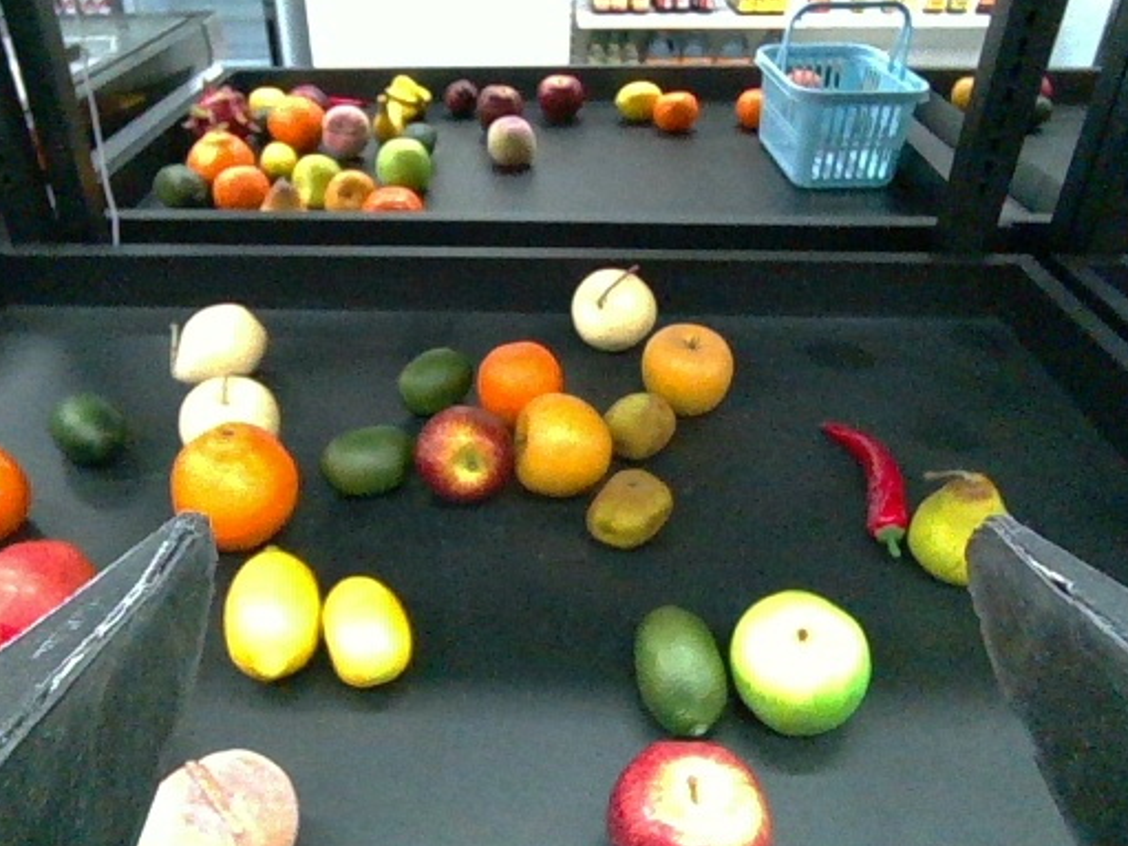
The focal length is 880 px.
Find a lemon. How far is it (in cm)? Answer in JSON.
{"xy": [365, 630], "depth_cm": 58.4}
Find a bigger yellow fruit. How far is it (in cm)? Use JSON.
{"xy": [270, 612], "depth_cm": 58.1}
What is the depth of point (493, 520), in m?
0.741
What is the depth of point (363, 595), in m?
0.605
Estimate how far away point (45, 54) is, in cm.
93.9
